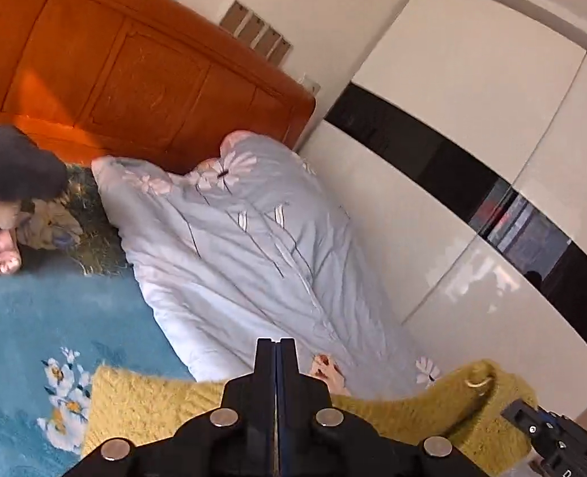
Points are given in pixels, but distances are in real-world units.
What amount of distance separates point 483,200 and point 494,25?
1.026 meters

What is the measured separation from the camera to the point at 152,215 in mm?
858

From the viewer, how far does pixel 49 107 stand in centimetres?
80.4

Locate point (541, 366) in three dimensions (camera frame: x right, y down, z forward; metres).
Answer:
(1.197, 0.585, 1.275)

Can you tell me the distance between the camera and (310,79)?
1.736 metres

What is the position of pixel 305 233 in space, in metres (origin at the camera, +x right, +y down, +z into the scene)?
(0.037, -0.016, 1.045)

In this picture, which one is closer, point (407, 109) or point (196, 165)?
point (196, 165)

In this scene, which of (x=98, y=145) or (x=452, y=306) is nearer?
(x=98, y=145)

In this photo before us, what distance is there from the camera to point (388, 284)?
168.0cm

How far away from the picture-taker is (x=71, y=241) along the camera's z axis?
698 mm

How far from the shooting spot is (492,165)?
147.1 cm

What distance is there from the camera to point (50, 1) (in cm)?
60.8

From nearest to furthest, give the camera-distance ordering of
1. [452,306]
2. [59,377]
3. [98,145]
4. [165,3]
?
[59,377] → [165,3] → [98,145] → [452,306]

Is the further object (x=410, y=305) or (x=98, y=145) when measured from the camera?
(x=410, y=305)

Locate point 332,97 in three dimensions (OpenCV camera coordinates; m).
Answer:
(0.242, -0.839, 1.952)

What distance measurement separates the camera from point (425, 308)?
158.5cm

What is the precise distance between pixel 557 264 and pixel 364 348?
42.93 inches

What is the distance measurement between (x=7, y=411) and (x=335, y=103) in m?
2.003

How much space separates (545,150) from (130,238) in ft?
5.789

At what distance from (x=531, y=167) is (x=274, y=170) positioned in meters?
1.235

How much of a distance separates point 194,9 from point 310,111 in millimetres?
817

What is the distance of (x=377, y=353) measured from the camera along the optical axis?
1079 millimetres

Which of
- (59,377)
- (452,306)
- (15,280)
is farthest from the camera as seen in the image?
(452,306)
